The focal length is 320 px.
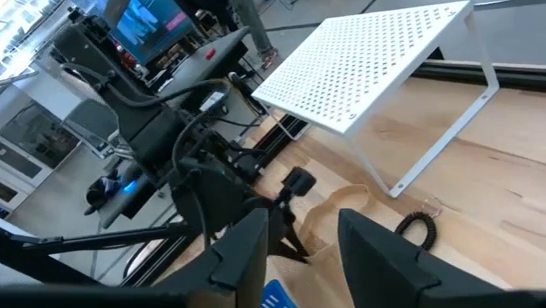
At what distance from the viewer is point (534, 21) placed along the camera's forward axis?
5.593 feet

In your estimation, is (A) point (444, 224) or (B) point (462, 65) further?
(B) point (462, 65)

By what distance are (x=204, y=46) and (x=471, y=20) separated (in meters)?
1.138

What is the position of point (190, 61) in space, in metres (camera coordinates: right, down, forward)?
(-0.340, -0.378, 1.345)

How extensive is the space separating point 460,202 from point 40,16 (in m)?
5.445

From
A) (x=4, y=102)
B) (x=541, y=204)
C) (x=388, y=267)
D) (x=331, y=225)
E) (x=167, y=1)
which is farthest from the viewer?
(x=4, y=102)

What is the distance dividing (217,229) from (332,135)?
1.184ft

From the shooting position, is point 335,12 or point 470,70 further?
point 335,12

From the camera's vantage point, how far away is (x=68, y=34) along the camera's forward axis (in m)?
0.417

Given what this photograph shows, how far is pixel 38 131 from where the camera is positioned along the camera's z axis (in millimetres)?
4590

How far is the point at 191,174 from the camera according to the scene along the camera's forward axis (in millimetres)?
311

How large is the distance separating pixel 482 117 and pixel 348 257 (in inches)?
17.10

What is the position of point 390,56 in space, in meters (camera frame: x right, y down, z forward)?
(0.148, -0.122, 0.411)

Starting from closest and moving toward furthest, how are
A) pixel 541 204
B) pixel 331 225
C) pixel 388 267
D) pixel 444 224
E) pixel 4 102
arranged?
pixel 388 267
pixel 541 204
pixel 444 224
pixel 331 225
pixel 4 102

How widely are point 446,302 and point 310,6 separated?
477.1 cm

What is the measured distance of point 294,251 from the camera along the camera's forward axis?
0.437m

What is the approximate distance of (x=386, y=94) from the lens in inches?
14.78

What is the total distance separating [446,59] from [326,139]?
0.242 metres

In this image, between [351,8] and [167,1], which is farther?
[351,8]

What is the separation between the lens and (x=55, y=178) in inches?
185.08

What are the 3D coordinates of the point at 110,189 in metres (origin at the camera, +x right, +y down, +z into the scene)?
(-0.530, 0.116, 1.049)

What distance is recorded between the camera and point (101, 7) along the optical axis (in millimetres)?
1109

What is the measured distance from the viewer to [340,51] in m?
0.514
